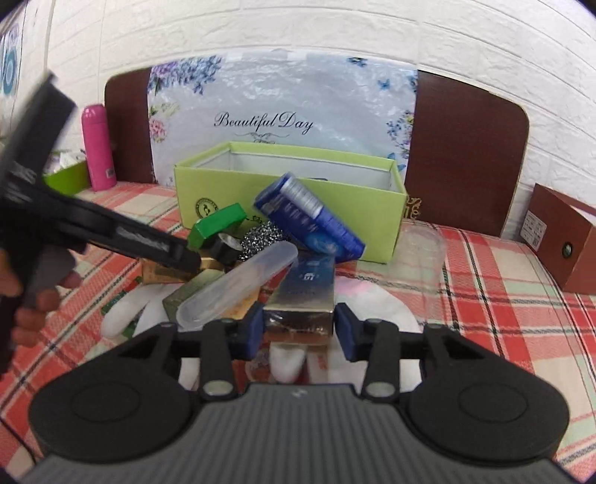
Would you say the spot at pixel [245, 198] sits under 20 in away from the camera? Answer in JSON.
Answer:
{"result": true}
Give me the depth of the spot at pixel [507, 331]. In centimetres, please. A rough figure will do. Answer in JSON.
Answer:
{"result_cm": 22}
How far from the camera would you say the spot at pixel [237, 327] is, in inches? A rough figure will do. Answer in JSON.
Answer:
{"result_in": 4}
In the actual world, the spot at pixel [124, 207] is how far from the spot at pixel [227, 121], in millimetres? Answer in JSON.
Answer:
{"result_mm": 230}
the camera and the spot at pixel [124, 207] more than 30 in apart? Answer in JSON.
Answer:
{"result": false}
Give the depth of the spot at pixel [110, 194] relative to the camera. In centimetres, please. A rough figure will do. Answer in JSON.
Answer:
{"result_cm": 46}
